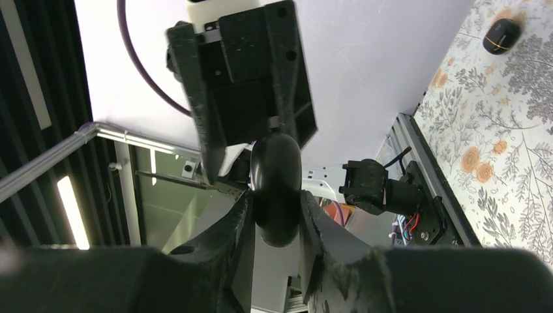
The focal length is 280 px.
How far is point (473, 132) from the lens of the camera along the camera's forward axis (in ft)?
1.422

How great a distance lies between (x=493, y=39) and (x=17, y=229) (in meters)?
2.888

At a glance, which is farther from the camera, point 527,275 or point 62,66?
point 62,66

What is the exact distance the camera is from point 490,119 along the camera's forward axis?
0.403 metres

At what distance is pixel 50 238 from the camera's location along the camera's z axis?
243.3 centimetres

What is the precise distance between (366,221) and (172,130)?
65.7 cm

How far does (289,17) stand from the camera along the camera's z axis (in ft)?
0.658

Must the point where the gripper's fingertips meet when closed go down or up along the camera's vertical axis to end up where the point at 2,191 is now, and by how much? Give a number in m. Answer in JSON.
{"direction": "down", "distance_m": 0.056}

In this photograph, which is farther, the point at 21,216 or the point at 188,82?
the point at 21,216

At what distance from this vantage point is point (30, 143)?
1.955 meters

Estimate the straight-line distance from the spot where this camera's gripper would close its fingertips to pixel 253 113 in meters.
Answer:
0.108

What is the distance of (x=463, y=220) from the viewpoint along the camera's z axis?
40.8cm

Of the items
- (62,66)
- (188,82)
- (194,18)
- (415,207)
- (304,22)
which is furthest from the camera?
(62,66)

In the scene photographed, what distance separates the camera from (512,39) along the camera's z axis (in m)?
0.388

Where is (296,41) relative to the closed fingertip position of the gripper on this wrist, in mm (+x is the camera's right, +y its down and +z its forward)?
(13, -102, 50)

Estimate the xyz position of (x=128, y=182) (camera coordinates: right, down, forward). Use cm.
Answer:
(-174.5, 26.9, 324.0)

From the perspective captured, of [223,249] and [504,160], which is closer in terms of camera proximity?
[223,249]

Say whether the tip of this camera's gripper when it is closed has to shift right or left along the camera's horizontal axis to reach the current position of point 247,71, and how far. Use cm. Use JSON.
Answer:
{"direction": "left", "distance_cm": 2.5}

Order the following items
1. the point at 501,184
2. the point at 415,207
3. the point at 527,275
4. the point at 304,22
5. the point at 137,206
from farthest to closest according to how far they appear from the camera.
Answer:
1. the point at 137,206
2. the point at 304,22
3. the point at 415,207
4. the point at 501,184
5. the point at 527,275

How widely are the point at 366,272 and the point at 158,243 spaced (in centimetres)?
452.6

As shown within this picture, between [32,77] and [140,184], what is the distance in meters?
1.791

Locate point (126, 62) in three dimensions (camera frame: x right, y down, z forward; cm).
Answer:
(-42.9, -27.3, 78.4)

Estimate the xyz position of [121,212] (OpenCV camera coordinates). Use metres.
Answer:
(-1.977, 0.660, 3.515)

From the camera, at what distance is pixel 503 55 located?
1.342 feet

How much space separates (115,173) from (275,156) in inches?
139.28

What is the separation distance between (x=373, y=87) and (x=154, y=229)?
3896 millimetres

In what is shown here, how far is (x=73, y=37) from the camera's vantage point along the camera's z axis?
201.2cm
